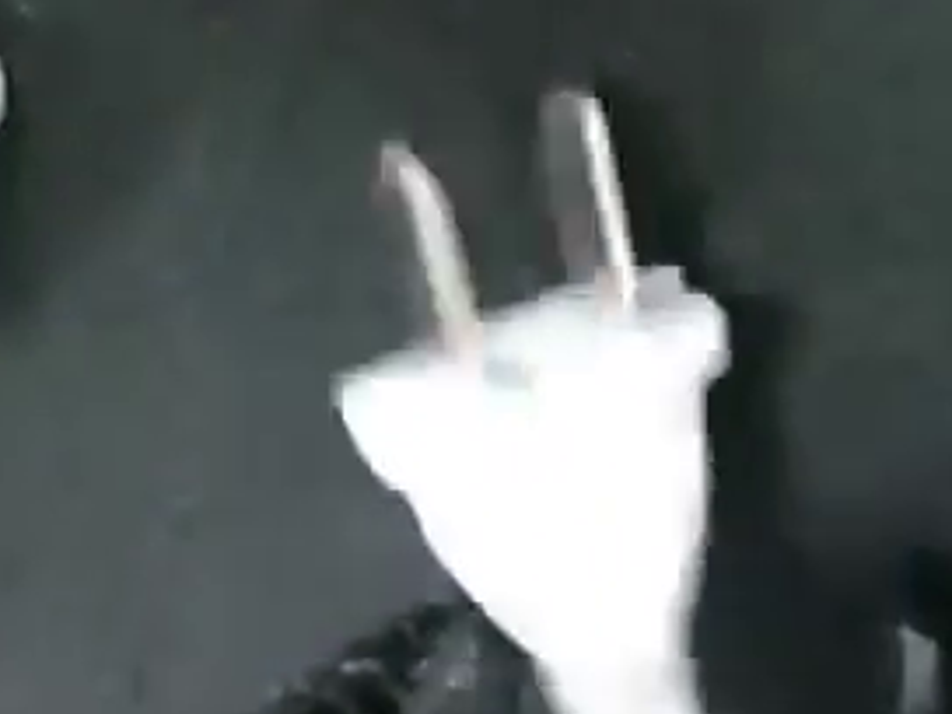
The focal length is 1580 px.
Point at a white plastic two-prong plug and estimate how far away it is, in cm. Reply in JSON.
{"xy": [537, 435], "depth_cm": 10.5}
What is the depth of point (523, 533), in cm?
10.8
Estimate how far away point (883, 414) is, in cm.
11.5
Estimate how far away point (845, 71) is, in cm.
10.2
